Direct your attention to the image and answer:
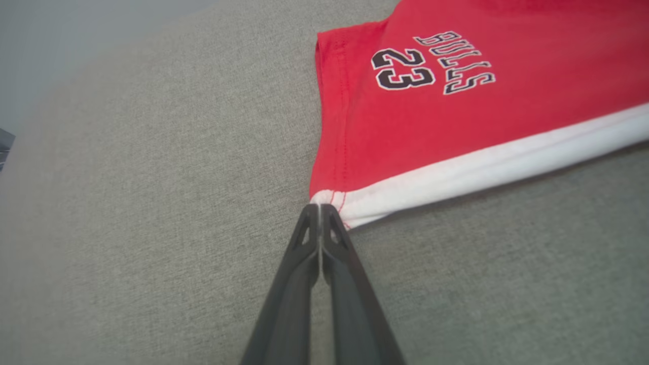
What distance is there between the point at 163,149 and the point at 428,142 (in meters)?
0.175

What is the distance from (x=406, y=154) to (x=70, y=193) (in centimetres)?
24.0

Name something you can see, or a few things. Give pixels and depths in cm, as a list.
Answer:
- garment (457, 86): 12.7 cm

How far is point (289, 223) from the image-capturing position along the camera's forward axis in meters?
0.136

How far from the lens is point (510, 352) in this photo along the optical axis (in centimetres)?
10.0

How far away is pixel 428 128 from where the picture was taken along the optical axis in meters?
0.119

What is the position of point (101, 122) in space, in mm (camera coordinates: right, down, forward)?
(-192, -62, 207)

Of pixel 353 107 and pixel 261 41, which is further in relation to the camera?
pixel 261 41

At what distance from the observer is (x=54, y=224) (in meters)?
0.173

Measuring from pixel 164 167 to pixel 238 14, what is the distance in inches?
6.87

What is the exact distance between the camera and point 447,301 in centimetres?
11.0

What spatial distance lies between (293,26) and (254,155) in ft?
0.426

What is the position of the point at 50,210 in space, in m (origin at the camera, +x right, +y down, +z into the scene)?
(-0.208, 0.013, 0.179)

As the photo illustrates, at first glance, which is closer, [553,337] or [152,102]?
[553,337]

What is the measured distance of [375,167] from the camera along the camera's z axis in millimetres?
115

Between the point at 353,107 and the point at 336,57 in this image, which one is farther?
the point at 336,57

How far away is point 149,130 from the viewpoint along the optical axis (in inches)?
7.40

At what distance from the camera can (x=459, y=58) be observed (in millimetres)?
138
